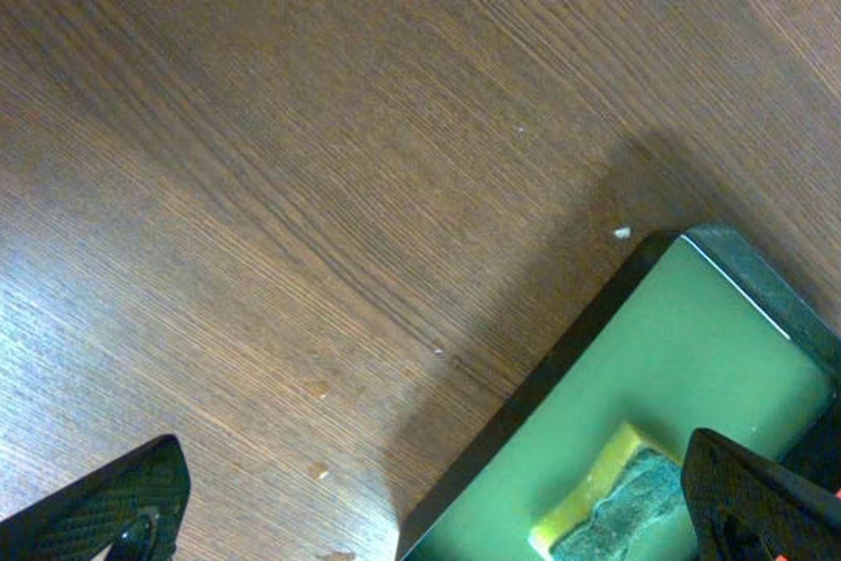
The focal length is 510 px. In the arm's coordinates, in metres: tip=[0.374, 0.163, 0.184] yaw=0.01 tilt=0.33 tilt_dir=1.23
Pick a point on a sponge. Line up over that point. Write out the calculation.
Sponge: pixel (626, 496)
Where the gripper would land: (396, 292)
Error right in the picture ≈ 0.134 m
Error up in the picture ≈ -0.117 m
Picture right, in the arm's axes = (cos(yaw), sin(yaw)) = (cos(0.01), sin(0.01)) = (1.000, 0.010)
Picture up, in the arm's axes = (-sin(yaw), cos(yaw)) = (-0.010, 1.000)
Move = error right × picture right + error up × picture up = 0.134 × (1.000, 0.010) + (-0.117) × (-0.010, 1.000) = (0.135, -0.116) m
Goal = tip + move = (0.374, 0.163) + (0.135, -0.116) = (0.509, 0.047) m
Length of the move = √(0.135² + (-0.116)²) = 0.178 m
Lined up to begin with (within 0.02 m)? 0.178 ≥ 0.02, so no
